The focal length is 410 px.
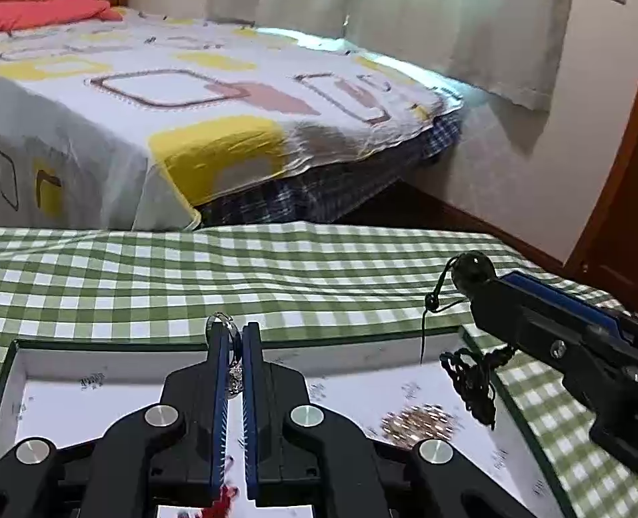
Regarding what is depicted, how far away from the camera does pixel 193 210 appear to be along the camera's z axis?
0.434 m

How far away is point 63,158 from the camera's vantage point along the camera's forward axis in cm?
45.9

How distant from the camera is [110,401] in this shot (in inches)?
8.79

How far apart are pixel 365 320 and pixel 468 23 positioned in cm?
144.0

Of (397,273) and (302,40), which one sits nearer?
(397,273)

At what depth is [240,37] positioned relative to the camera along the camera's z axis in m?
1.444

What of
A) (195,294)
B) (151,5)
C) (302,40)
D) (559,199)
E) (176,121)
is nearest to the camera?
(195,294)

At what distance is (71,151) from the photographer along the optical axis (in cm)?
44.2

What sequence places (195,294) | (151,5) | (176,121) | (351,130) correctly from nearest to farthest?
(195,294) → (176,121) → (351,130) → (151,5)

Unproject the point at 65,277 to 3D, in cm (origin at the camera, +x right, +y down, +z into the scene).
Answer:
(-21.4, 1.8, 30.2)

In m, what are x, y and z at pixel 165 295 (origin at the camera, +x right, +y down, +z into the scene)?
(-0.122, 0.030, 0.312)

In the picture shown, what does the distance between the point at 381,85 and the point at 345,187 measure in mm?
542

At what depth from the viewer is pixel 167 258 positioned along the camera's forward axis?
0.374 m

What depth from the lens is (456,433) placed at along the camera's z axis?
0.275 metres

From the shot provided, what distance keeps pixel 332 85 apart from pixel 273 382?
1.008 m

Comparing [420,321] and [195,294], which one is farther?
[420,321]

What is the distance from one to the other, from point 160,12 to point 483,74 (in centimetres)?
188.2

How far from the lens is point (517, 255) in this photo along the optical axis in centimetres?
59.1

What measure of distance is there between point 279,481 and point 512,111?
5.612 ft

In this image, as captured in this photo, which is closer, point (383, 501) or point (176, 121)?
point (383, 501)

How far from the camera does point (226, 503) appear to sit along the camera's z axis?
0.192 m

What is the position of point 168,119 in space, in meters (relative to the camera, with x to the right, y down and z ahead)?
(-0.183, -0.174, 0.465)

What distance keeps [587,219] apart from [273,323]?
1.656 meters
